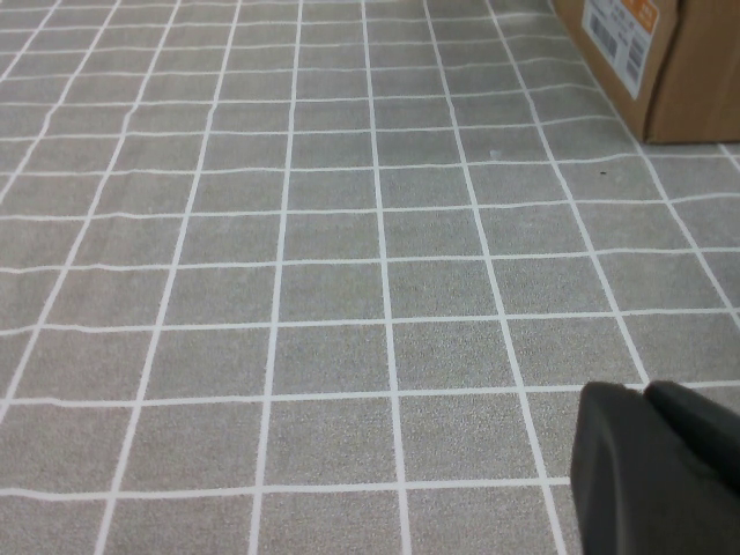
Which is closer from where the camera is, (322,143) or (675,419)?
(675,419)

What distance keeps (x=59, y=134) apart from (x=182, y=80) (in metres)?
0.088

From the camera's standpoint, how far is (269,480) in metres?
0.243

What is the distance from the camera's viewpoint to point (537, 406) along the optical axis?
0.263m

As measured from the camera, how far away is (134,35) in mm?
511

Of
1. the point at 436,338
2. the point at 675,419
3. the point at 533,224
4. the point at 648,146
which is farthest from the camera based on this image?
the point at 648,146

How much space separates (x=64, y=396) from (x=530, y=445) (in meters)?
0.176

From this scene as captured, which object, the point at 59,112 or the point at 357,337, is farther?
the point at 59,112

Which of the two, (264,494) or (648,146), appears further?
(648,146)

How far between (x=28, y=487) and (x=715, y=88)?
36.5cm

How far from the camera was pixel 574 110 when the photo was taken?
1.381ft

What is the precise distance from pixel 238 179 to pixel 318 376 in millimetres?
145

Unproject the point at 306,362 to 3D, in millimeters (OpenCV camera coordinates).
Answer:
(-24, 28, 281)

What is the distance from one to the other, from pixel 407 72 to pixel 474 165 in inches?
4.53

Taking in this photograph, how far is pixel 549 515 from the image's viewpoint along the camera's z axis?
23.1 cm

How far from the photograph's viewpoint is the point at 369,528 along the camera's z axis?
22.9cm

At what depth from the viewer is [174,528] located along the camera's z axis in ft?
0.756

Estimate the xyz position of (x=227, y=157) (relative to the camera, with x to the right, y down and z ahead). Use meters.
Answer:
(-0.077, -0.075, 0.392)

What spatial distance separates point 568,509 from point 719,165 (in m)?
0.233

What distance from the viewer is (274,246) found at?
0.334 metres

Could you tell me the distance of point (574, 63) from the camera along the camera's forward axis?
0.465 m

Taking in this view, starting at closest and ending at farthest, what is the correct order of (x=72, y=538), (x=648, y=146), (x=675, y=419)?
(x=675, y=419) → (x=72, y=538) → (x=648, y=146)

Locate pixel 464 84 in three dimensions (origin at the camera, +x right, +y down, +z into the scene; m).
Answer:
(0.062, -0.133, 0.448)
